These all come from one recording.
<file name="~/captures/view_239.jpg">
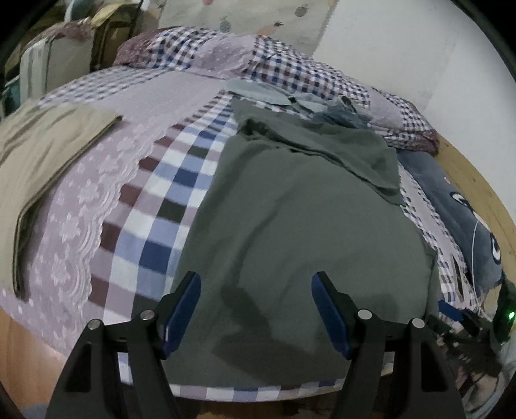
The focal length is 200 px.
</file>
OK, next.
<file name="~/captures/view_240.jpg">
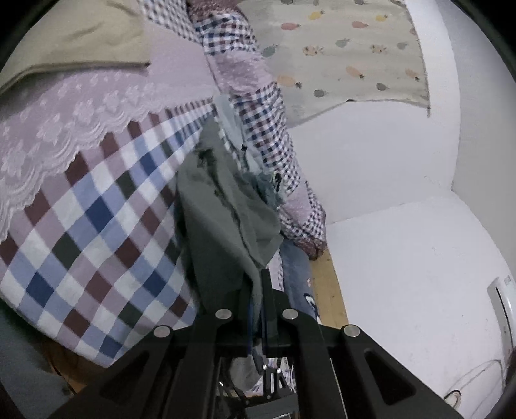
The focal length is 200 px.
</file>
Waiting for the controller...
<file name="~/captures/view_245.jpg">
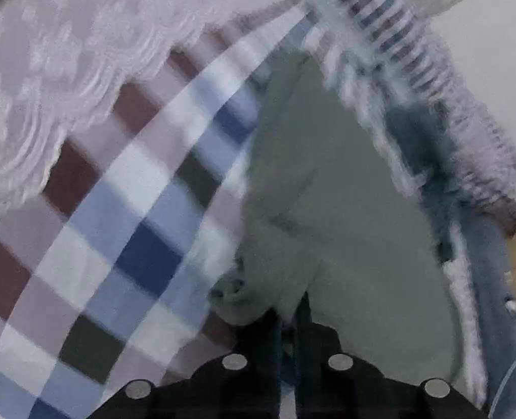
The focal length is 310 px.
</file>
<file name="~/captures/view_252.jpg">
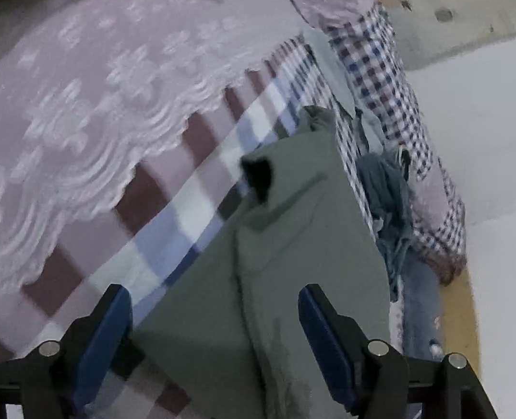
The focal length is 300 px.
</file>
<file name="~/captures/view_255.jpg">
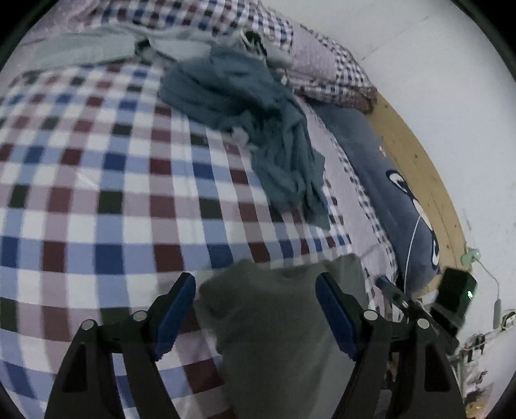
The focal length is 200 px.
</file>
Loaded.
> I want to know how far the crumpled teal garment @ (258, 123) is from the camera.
26.3 centimetres
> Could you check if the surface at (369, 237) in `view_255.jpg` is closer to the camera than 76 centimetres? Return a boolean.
true
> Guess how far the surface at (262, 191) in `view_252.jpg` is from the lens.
18.8 centimetres
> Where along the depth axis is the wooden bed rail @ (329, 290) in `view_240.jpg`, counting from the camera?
136.3 centimetres
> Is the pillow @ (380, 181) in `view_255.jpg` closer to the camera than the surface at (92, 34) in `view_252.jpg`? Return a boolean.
false
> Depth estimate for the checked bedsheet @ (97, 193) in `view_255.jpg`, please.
12.9 centimetres
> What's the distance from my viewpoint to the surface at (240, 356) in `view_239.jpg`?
14.0 centimetres
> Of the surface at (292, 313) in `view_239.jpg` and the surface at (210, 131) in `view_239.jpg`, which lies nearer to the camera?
the surface at (292, 313) in `view_239.jpg`
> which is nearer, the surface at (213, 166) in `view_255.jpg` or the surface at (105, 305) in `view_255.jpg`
the surface at (105, 305) in `view_255.jpg`
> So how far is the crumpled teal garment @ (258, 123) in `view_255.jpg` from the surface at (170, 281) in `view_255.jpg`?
23.8 centimetres
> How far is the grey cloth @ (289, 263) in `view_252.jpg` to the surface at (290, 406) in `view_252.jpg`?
10.6 centimetres
